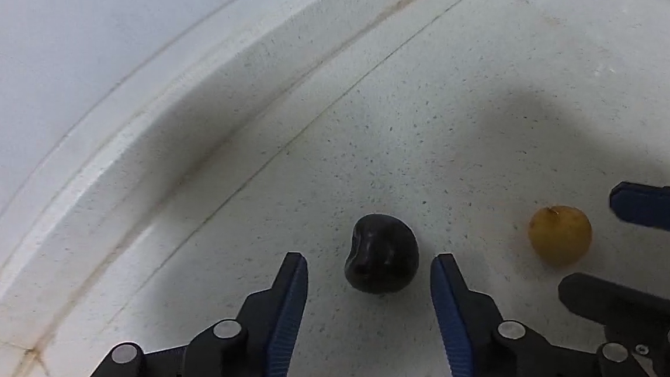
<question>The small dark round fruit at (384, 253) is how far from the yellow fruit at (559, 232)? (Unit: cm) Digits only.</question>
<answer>7.0</answer>
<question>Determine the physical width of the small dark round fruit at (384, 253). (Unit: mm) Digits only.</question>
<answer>26</answer>
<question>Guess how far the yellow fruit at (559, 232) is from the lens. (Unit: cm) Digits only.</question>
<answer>12.6</answer>
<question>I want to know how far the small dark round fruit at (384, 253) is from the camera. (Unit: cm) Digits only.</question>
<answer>12.5</answer>
